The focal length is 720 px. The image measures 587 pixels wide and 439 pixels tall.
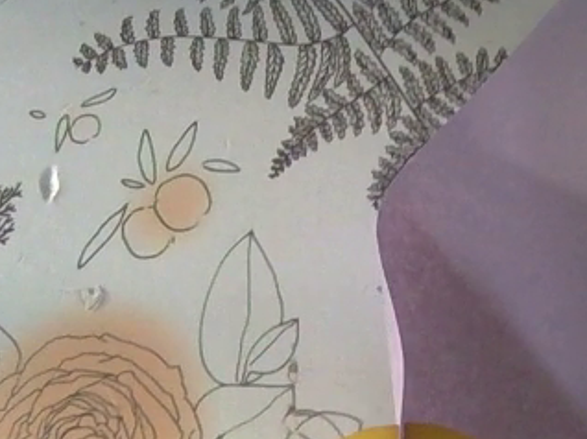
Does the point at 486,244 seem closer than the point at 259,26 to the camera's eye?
Yes

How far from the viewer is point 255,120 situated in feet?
0.446

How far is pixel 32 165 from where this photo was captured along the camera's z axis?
139 millimetres

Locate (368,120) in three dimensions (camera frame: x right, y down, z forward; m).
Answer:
(0.014, -0.018, 0.133)

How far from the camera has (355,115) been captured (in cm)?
13.4

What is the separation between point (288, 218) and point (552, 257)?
0.046m

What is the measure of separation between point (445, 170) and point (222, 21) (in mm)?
54

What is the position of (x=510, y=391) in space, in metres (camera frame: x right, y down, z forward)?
(0.035, 0.028, 0.115)

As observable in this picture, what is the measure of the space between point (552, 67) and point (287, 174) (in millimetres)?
54

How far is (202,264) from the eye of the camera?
0.129 m

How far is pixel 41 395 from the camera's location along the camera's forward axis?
0.126m

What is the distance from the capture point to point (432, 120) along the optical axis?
0.430 ft

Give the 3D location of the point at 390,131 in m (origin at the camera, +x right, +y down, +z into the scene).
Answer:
(0.018, -0.016, 0.132)

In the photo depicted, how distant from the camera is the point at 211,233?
0.428 ft

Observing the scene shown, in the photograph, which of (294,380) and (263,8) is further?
(263,8)

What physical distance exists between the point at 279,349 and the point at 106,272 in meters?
0.034

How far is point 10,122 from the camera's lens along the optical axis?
0.143m

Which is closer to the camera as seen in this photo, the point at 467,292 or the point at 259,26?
the point at 467,292

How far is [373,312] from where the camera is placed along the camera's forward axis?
12.2cm

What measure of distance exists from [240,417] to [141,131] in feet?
0.181

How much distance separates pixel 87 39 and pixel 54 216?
1.43 inches
